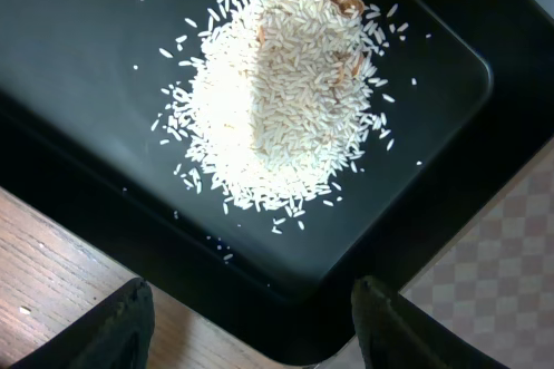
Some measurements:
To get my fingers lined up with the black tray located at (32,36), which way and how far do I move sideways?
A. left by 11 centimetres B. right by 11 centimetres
A.

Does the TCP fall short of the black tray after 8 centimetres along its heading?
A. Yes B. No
A.

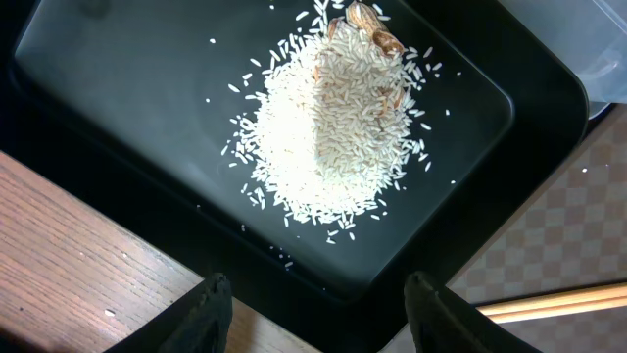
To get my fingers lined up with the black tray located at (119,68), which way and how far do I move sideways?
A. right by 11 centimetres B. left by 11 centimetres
B.

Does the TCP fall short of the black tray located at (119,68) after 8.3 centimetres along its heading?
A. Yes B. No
A.

